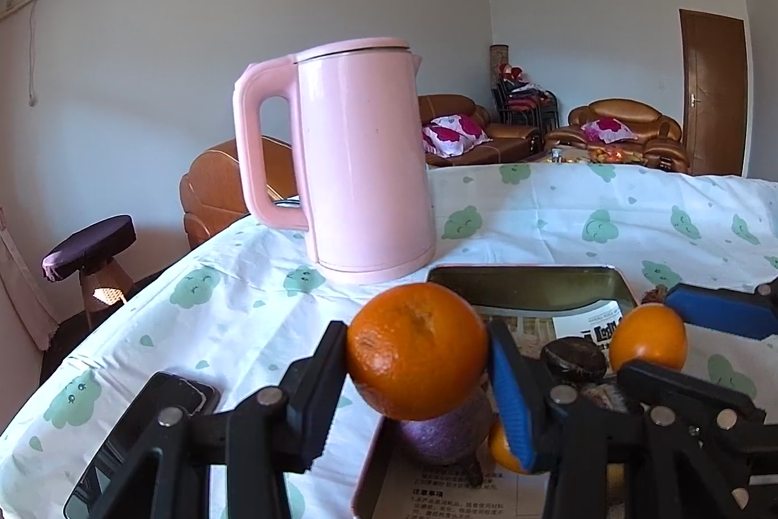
If a robot planned a grasp for the pink kettle assuming it was the size of the fruit seen at (418, 345), would it underestimate or overestimate the object's width?
Underestimate

Turn the image a quarter turn anticlockwise: which of the pink kettle or the fruit seen at (418, 345) is then nearer the right-hand edge?
The fruit

If you moved straight from the lens to each object at the same pace, which trip, to the pink kettle or the fruit seen at (418, 345), would be quicker?
The fruit

Using a heat-style depth colormap where near is light and far is dark, would the pink kettle or the fruit seen at (418, 345) be the lighter patch? Answer the pink kettle or the fruit seen at (418, 345).
The fruit

A case fits the fruit seen at (418, 345) snugly. Would there be room to spare if the pink kettle were put in it instead?
No

